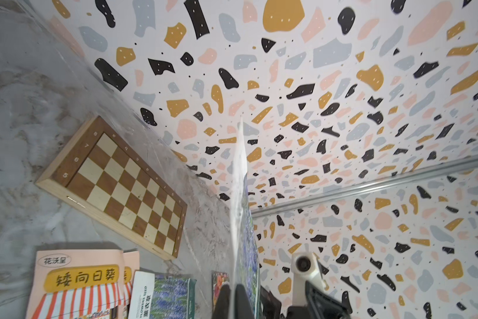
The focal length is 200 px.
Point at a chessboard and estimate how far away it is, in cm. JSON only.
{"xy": [97, 175], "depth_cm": 27.5}
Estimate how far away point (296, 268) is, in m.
0.29
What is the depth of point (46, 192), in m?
0.24
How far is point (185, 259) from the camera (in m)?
0.46
